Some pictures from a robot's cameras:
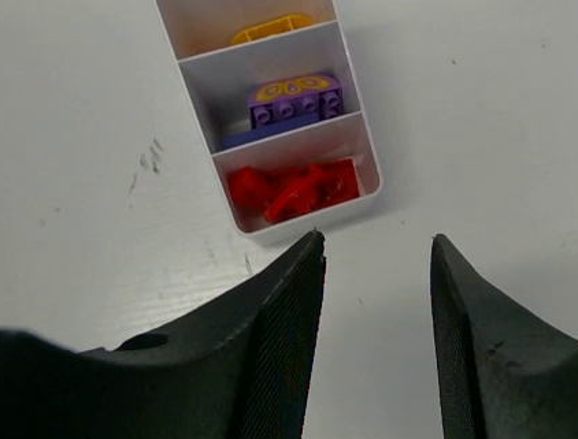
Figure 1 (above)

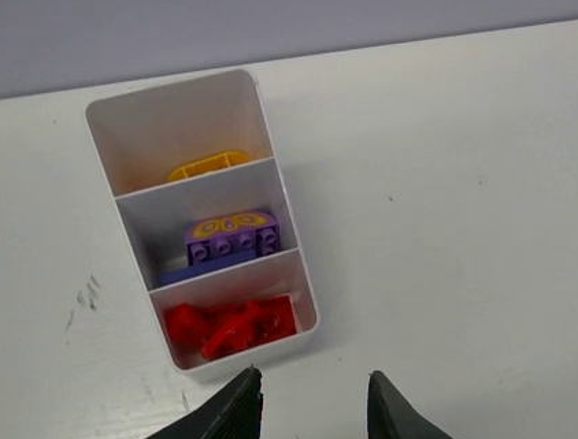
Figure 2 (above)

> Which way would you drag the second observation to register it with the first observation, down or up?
up
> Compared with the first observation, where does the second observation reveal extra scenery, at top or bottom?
top
